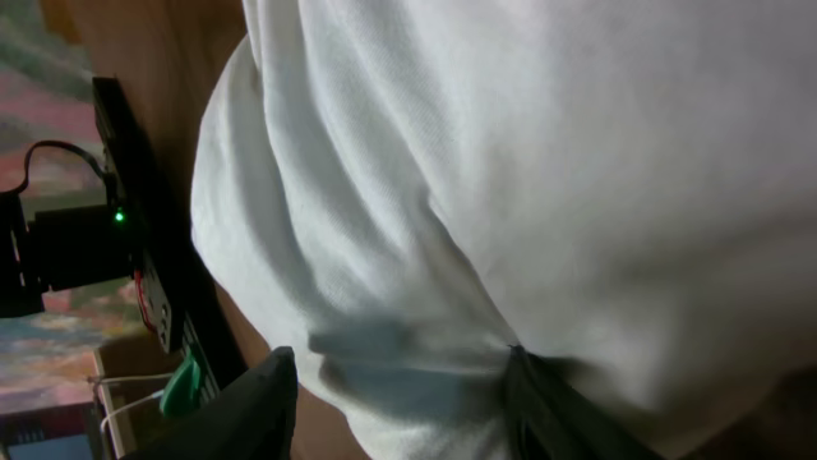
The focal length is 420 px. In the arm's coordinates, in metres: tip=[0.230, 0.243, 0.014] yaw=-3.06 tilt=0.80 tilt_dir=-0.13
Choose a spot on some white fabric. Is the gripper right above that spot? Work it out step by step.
White fabric: at (503, 173)
Going straight down, the gripper lands at: (439, 358)
Error right in the picture ≈ 0.011 m
Error up in the picture ≈ 0.047 m
Picture right, in the arm's axes = (cos(yaw), sin(yaw)) = (cos(-3.06), sin(-3.06)) = (-0.997, -0.082)
Picture up, in the arm's axes = (-sin(yaw), cos(yaw)) = (0.082, -0.997)
Move = error right × picture right + error up × picture up = 0.011 × (-0.997, -0.082) + 0.047 × (0.082, -0.997) = (-0.007, -0.048) m
Goal = tip + move = (0.230, 0.243) + (-0.007, -0.048) = (0.223, 0.195) m
Distance to move = √((-0.007)² + (-0.048)²) = 0.049 m
Lined up (within 0.02 m)? 0.049 ≥ 0.02, so no
